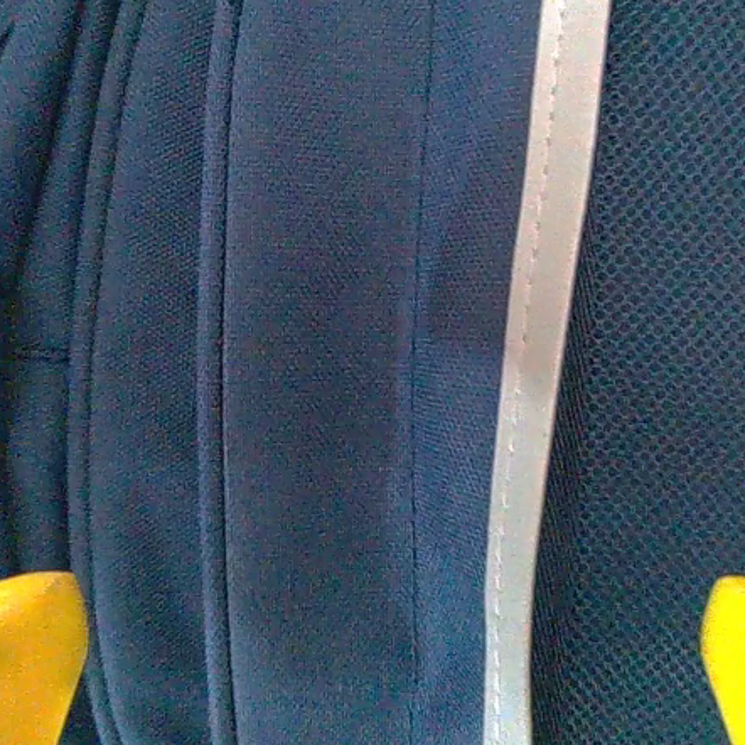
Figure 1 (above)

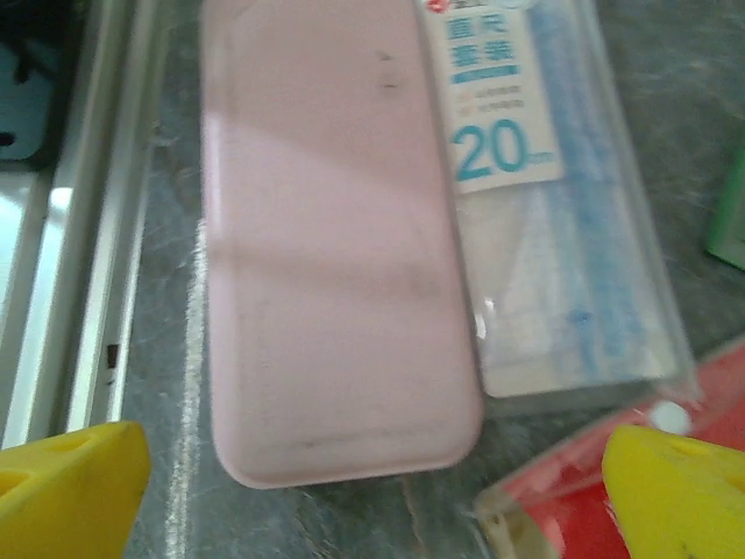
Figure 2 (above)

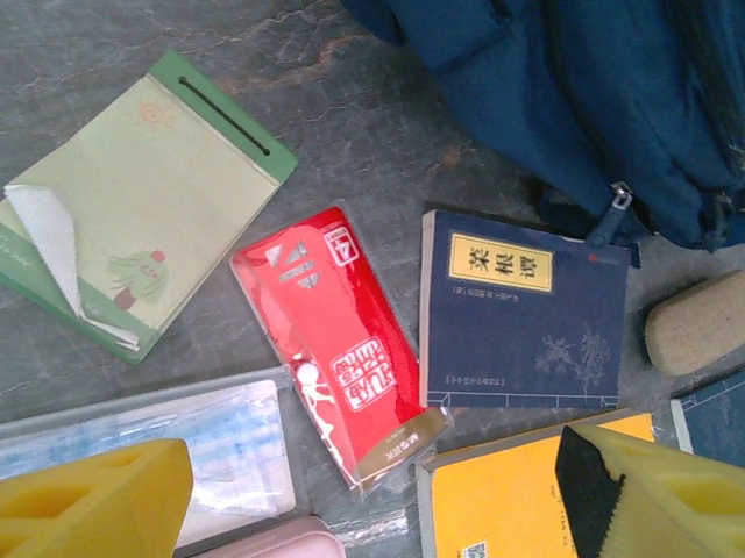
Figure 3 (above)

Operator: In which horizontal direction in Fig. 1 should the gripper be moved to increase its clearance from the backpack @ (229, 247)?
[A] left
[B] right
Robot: B
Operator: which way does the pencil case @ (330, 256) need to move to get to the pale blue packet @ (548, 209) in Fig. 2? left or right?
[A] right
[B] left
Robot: A
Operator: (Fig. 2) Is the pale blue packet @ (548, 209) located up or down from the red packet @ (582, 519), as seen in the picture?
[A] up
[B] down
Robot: A
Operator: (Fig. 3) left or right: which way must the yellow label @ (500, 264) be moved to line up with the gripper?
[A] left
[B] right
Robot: A
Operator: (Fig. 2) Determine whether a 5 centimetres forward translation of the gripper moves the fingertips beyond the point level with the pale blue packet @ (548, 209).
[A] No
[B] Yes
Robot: A
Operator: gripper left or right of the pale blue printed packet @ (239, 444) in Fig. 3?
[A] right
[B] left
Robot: A
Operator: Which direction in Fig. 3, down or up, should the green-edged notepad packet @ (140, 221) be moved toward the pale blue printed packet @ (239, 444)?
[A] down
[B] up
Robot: A
